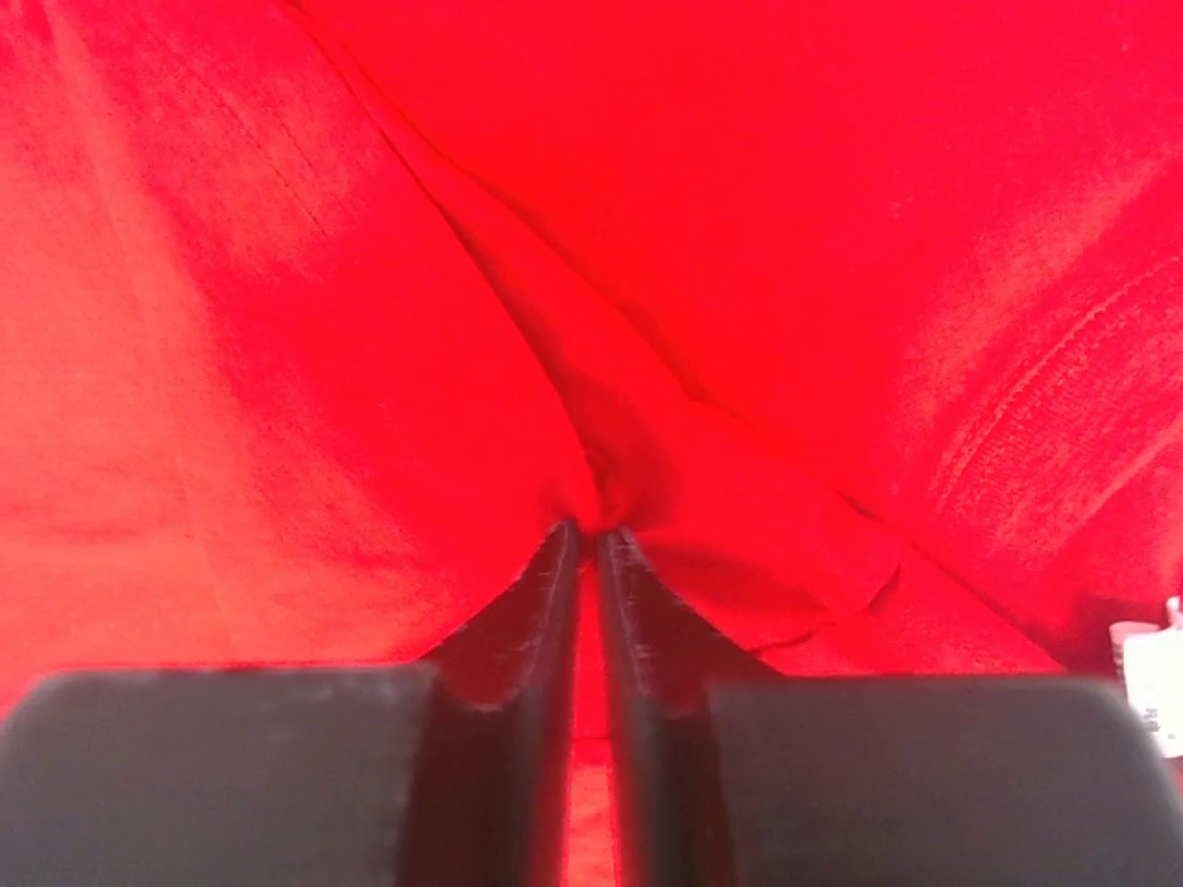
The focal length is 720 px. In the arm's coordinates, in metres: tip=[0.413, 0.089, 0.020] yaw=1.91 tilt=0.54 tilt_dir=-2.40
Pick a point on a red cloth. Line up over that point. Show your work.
Red cloth: at (596, 485)
Where the gripper would land: (587, 538)
Error right in the picture ~ 0.002 m
Error up in the picture ~ 0.012 m
Picture right, in the arm's axes = (cos(yaw), sin(yaw)) = (cos(1.91), sin(1.91)) = (-0.333, 0.943)
Picture up, in the arm's axes = (-sin(yaw), cos(yaw)) = (-0.943, -0.333)
Move = error right * picture right + error up * picture up = 0.002 * (-0.333, 0.943) + 0.012 * (-0.943, -0.333) = (-0.012, -0.002) m
Goal = tip + move = (0.413, 0.089) + (-0.012, -0.002) = (0.401, 0.087) m
Length of the move = sqrt((-0.012)**2 + (-0.002)**2) = 0.012 m
Already lined up (within 0.02 m)? 0.012 < 0.02, so yes
